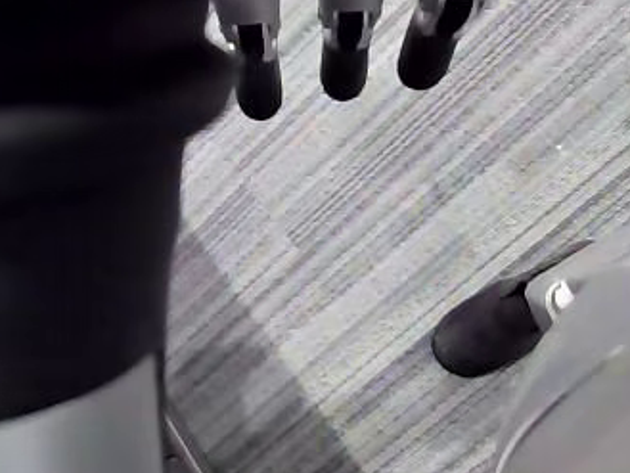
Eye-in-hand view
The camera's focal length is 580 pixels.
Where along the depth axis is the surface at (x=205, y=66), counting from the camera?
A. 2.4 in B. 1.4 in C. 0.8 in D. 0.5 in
A
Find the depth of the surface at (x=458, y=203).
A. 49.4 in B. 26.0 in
B
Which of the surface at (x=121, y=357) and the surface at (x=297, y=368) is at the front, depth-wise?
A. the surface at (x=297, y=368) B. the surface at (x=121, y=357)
B
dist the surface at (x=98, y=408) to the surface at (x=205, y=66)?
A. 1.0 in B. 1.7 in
B
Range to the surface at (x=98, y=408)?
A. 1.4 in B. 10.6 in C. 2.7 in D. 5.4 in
C
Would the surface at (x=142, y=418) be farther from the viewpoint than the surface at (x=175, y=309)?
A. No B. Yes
A
